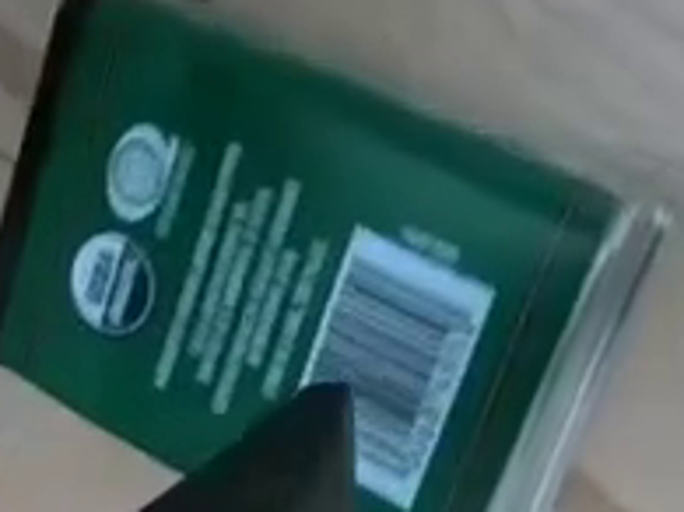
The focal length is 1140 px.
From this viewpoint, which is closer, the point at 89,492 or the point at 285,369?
the point at 285,369

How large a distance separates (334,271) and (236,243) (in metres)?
0.014

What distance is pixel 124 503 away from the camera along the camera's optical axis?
0.641 ft

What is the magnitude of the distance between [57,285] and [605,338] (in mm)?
74

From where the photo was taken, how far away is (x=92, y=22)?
0.503 ft

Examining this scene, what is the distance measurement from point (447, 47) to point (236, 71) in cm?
3.4

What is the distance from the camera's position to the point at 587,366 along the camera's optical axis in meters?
0.137

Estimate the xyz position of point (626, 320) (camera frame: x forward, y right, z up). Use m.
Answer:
(0.153, 0.039, -0.009)

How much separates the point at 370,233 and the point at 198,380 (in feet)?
0.104

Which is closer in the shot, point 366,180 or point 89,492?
point 366,180

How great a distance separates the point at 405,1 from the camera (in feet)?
0.538

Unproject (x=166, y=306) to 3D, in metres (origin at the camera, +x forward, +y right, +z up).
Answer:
(0.150, -0.022, -0.007)

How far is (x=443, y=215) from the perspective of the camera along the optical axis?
131 mm

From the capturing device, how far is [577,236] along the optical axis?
125 millimetres

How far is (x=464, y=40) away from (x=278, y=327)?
51mm

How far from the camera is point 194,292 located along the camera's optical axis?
0.147 m

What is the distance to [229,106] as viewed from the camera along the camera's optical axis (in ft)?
0.470

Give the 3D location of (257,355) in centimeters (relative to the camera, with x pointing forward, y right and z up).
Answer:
(14.4, -1.0, -1.2)

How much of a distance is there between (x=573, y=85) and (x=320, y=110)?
0.038 meters

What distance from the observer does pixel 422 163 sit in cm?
13.2
